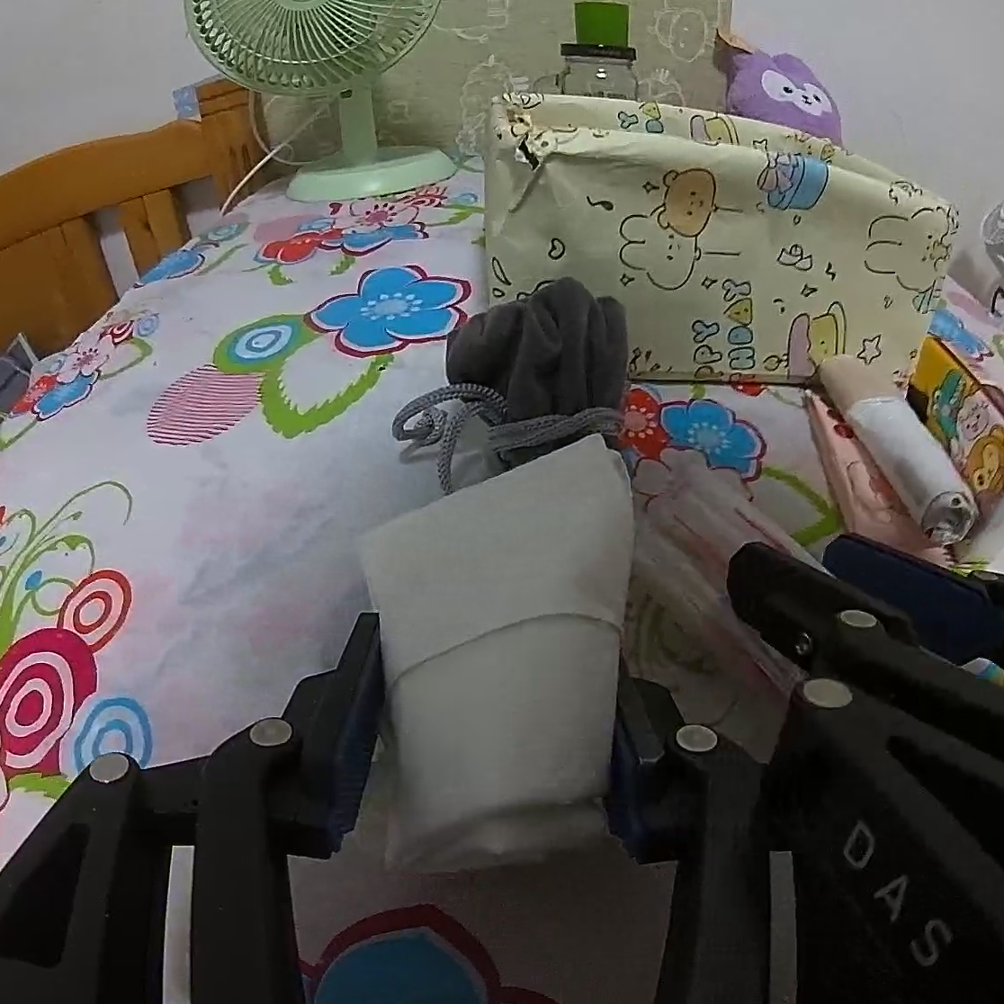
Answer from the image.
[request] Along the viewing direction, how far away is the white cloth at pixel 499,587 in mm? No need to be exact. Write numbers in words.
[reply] ninety-five millimetres
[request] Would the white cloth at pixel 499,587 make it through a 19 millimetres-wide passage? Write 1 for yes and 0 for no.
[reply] 0
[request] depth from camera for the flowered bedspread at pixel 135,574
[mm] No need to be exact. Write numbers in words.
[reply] one hundred fifty-two millimetres
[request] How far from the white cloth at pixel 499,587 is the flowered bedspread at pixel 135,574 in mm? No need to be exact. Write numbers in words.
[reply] one hundred twenty-seven millimetres
